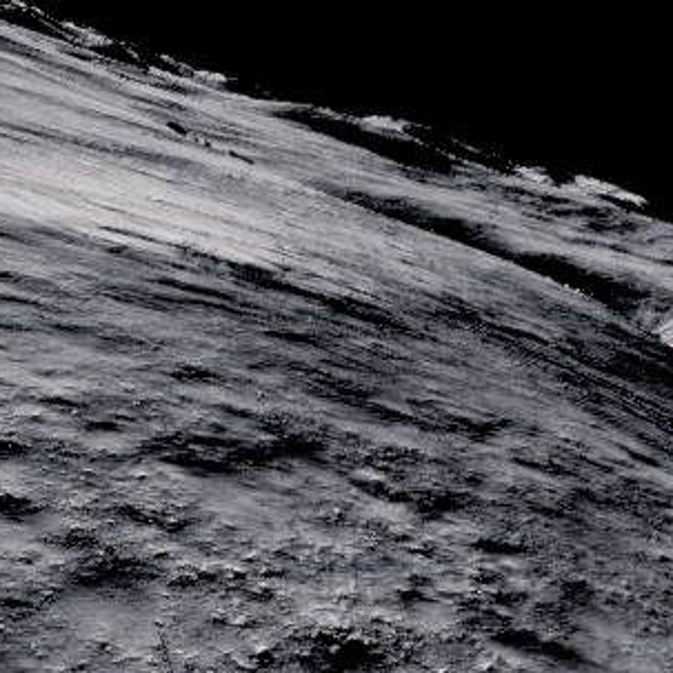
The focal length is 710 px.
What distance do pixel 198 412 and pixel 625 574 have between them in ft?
21.7

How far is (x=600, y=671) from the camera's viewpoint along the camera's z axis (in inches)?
286

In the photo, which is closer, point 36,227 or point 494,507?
point 494,507

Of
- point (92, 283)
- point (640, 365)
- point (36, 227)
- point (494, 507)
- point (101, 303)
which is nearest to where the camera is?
point (494, 507)

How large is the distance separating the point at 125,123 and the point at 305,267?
33387 mm

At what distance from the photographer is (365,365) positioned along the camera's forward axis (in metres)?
14.8

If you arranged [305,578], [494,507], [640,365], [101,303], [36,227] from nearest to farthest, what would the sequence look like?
[305,578] → [494,507] → [101,303] → [36,227] → [640,365]

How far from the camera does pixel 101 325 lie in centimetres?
1157

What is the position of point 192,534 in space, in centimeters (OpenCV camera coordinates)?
(-145, 201, 694)

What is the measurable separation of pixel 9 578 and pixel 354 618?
3076 millimetres

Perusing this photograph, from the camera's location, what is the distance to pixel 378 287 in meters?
23.1

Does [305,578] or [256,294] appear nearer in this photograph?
[305,578]

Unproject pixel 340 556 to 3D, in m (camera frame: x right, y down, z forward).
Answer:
(0.05, 2.43, 7.52)

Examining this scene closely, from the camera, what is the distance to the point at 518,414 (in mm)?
16053

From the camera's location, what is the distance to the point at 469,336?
21.8 m

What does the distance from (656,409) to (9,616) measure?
23.1 metres

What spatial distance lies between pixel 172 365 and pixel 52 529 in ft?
15.9

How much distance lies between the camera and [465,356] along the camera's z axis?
19.2 m

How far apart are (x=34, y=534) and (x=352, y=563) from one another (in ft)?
10.6

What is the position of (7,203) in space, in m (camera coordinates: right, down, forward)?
(-7.71, -2.99, 17.32)

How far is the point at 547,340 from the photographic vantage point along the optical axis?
26461 mm

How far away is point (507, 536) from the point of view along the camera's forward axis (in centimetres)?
961

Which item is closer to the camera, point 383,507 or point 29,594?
point 29,594
